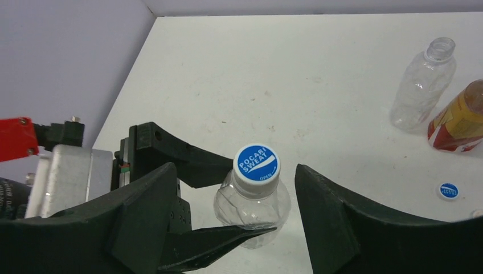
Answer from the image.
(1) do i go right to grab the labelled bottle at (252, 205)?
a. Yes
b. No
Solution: a
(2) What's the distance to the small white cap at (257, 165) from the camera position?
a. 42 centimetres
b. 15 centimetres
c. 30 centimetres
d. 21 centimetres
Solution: b
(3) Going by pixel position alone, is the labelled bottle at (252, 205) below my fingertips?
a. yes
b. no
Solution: a
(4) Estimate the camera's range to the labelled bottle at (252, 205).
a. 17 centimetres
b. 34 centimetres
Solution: a
